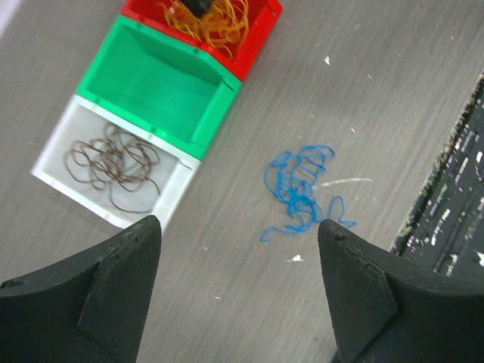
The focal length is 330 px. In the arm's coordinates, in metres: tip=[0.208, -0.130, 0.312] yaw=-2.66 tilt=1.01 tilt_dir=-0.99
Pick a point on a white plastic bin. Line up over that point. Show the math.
White plastic bin: pixel (86, 117)
Going straight down, the gripper lands at: (275, 224)
Error right in the picture ≈ -0.252 m
Error up in the picture ≈ 0.145 m
Picture right, in the arm's axes = (cos(yaw), sin(yaw)) = (cos(-2.66), sin(-2.66)) = (-0.886, -0.463)
Picture up, in the arm's axes = (-sin(yaw), cos(yaw)) = (0.463, -0.886)
Move = error right × picture right + error up × picture up = -0.252 × (-0.886, -0.463) + 0.145 × (0.463, -0.886) = (0.290, -0.012) m
Goal = tip + move = (0.208, -0.130) + (0.290, -0.012) = (0.498, -0.142) m
Length of the move = √(0.290² + (-0.012)²) = 0.290 m
Lined up before the move (within 0.02 m)? 0.290 ≥ 0.02, so no
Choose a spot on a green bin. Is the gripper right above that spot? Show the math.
Green bin: pixel (155, 79)
Going straight down, the gripper lands at: (275, 224)
Error right in the picture ≈ -0.178 m
Error up in the picture ≈ 0.218 m
Picture right, in the arm's axes = (cos(yaw), sin(yaw)) = (cos(-2.66), sin(-2.66)) = (-0.886, -0.463)
Picture up, in the arm's axes = (-sin(yaw), cos(yaw)) = (0.463, -0.886)
Move = error right × picture right + error up × picture up = -0.178 × (-0.886, -0.463) + 0.218 × (0.463, -0.886) = (0.259, -0.111) m
Goal = tip + move = (0.208, -0.130) + (0.259, -0.111) = (0.467, -0.241) m
Length of the move = √(0.259² + (-0.111)²) = 0.282 m
Lined up (within 0.02 m)? 0.282 ≥ 0.02, so no
